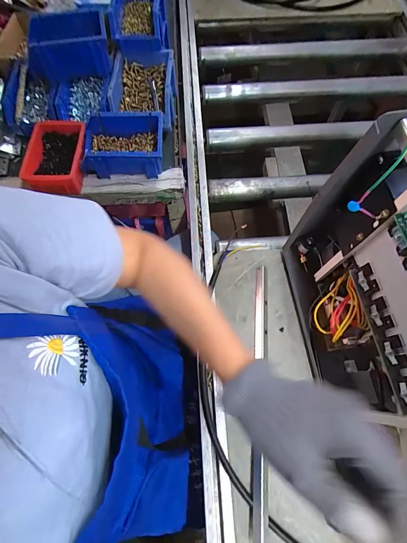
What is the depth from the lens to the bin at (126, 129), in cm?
58.0
